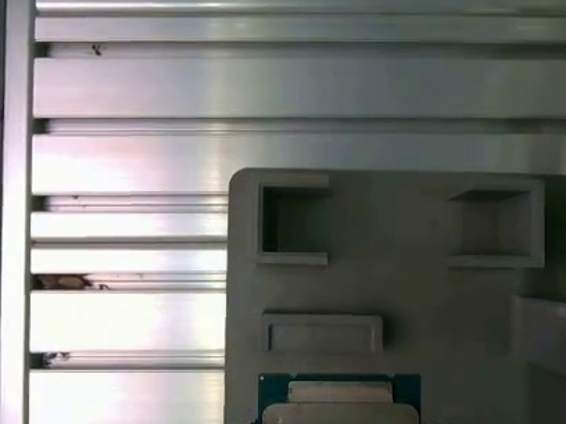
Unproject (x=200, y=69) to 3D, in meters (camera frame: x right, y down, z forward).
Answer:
(-0.042, -0.072, 0.286)

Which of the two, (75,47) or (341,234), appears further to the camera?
(75,47)

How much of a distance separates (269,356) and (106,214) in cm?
11.0

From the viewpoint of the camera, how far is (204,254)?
0.279 m

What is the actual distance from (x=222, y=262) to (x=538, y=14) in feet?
0.685

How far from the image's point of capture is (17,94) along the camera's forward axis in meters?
0.288

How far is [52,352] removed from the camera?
278mm

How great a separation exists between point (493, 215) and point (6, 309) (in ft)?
0.815

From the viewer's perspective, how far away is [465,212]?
0.883 feet

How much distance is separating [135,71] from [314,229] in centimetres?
12.2

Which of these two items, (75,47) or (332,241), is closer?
(332,241)

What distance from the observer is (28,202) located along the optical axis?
0.935 feet

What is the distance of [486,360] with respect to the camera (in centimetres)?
26.3

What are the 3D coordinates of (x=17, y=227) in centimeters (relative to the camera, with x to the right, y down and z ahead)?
(-13.4, 0.8, 28.2)

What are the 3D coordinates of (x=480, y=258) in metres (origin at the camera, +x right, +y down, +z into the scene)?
(0.085, 0.020, 0.231)

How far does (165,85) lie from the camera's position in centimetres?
28.6

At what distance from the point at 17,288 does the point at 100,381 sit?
0.063 m

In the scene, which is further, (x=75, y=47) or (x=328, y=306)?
(x=75, y=47)

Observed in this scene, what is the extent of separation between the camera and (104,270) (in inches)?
11.05

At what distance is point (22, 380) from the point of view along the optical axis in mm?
275

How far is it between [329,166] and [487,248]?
0.291 ft
